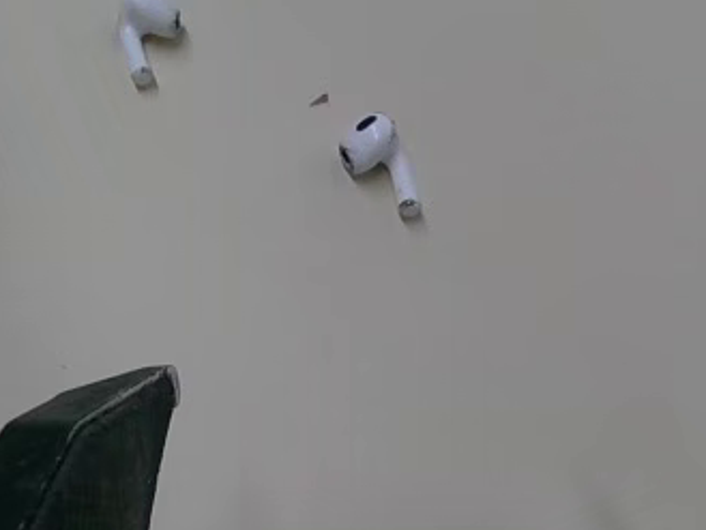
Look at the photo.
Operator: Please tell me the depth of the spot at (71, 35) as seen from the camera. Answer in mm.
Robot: 246 millimetres
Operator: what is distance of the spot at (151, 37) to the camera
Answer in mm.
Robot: 248 millimetres
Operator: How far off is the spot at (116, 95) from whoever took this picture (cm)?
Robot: 23.5 centimetres
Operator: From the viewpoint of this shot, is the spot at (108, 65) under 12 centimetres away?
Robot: No
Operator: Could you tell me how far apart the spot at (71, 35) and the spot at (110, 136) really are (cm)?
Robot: 3.9 centimetres
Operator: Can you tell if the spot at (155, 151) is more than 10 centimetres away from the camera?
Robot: Yes
